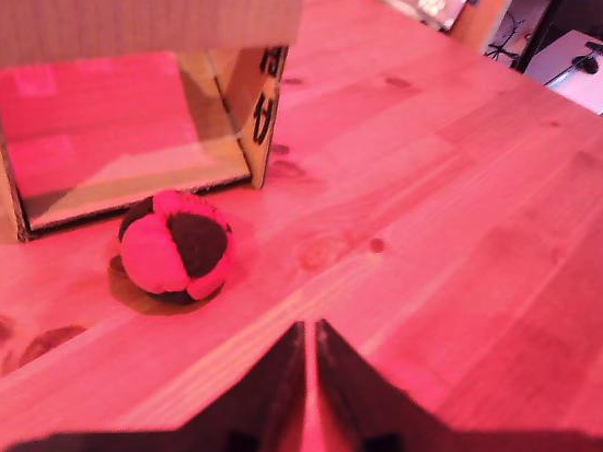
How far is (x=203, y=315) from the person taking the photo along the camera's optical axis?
0.837ft

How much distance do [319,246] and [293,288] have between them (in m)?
0.038

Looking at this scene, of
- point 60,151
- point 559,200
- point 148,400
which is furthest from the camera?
point 559,200

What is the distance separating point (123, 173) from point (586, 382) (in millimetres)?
287

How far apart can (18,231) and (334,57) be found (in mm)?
350

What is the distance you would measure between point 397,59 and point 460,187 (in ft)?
0.681

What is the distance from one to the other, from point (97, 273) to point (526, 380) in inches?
9.26

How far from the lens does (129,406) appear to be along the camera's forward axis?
215mm

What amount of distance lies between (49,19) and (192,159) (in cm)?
13.0

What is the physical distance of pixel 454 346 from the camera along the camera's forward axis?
27.4 centimetres

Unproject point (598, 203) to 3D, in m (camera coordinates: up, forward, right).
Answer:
(0.018, 0.403, 0.237)

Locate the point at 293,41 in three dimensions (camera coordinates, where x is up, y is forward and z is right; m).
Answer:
(0.101, 0.269, -0.004)

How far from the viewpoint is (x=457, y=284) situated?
308mm

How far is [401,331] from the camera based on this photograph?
0.274 m

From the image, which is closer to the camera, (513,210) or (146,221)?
(146,221)

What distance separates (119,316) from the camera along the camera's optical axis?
0.246 metres

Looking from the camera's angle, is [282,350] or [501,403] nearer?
[282,350]

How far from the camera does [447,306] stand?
293mm

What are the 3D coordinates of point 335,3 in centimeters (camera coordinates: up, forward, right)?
(27.2, 60.8, 4.1)

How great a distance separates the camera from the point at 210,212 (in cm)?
25.4

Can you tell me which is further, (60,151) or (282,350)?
(60,151)

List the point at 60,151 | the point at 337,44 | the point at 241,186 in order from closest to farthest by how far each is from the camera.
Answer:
the point at 60,151
the point at 241,186
the point at 337,44

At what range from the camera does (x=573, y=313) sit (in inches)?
12.17
